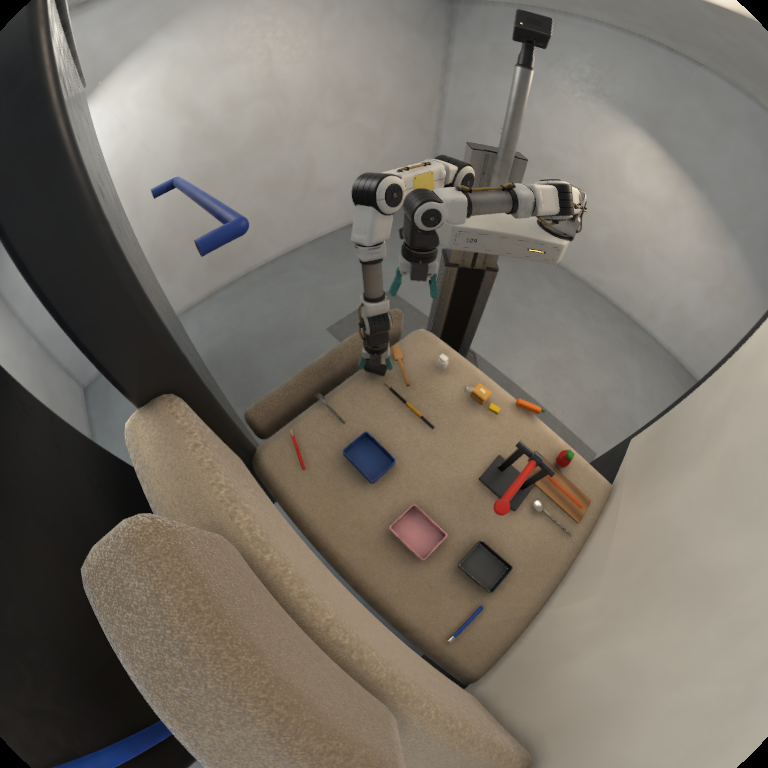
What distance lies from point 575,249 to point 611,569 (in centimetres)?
302.9

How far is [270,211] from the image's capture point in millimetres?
2204

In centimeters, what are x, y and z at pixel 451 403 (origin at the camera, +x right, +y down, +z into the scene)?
(20.4, 5.9, 93.3)

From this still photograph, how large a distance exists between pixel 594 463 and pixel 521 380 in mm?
886

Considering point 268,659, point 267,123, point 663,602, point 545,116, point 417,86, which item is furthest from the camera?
point 417,86

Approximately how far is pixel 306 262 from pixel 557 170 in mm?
2498

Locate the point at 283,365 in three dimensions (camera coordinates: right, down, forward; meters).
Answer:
(-0.642, -0.118, 1.937)

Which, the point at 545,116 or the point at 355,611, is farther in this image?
the point at 545,116

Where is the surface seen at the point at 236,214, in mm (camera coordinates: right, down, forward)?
(-364, -418, 639)

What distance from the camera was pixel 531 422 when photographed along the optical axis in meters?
0.905

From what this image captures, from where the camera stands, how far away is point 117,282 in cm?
29.6

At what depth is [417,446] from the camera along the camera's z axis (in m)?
0.855

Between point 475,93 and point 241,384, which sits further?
point 475,93

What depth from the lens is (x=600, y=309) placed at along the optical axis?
243.9 centimetres

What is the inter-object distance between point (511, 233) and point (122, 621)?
1.000 metres

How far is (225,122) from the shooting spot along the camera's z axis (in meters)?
1.397

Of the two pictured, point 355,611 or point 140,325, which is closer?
point 140,325

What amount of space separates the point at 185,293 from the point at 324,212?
4.750 ft

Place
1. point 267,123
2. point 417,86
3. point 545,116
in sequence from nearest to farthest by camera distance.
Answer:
point 267,123, point 545,116, point 417,86

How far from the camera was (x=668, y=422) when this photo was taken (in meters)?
0.684

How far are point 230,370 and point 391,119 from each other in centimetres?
268.1

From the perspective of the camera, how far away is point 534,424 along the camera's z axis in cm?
90.2

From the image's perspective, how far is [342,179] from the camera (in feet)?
8.069
